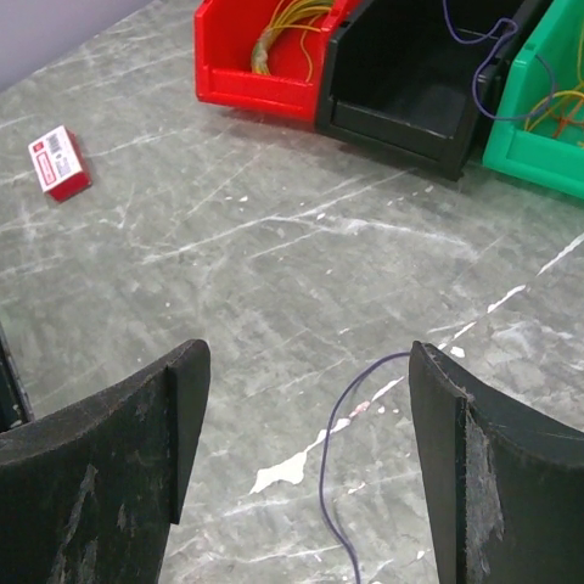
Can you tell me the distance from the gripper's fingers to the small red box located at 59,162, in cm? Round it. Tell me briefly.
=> Something like 41 centimeters.
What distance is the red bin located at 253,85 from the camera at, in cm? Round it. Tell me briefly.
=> 42 centimeters, roughly.
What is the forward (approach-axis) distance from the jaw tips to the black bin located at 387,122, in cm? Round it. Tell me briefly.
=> Still 25 centimeters.
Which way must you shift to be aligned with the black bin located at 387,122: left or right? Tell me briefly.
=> Right.
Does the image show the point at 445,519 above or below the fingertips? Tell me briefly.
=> In the image, the point at 445,519 is below the fingertips.
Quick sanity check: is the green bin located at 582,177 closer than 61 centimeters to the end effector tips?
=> Yep.
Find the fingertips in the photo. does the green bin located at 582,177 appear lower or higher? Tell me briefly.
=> The green bin located at 582,177 is higher in the photo.
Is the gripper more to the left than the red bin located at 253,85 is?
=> Nope.
